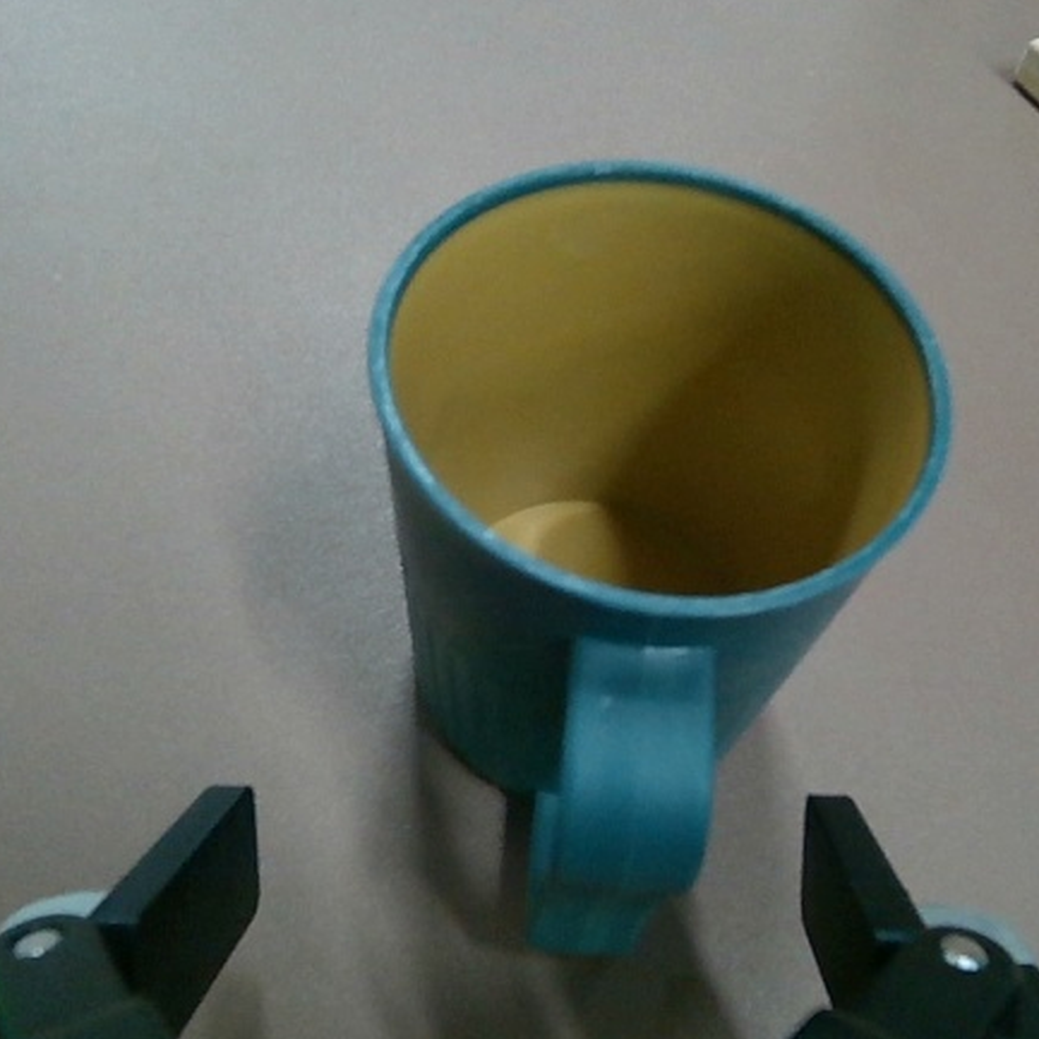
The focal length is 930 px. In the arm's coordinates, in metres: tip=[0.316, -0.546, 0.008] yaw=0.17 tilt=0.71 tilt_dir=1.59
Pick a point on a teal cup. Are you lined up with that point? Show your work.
Teal cup: pixel (661, 397)
Spot straight below the gripper: (532, 844)
Gap right in the image ≈ 0.023 m
Gap up in the image ≈ 0.083 m
Image right, in the arm's axes = (cos(yaw), sin(yaw)) = (cos(0.17), sin(0.17)) = (0.986, 0.169)
Image up, in the arm's axes = (-sin(yaw), cos(yaw)) = (-0.169, 0.986)
Move = gap right × image right + gap up × image up = 0.023 × (0.986, 0.169) + 0.083 × (-0.169, 0.986) = (0.009, 0.086) m
Target = tip + move = (0.316, -0.546) + (0.009, 0.086) = (0.325, -0.460) m
Length of the move = √(0.009² + 0.086²) = 0.086 m
Lined up (within 0.02 m)? 0.086 ≥ 0.02, so no
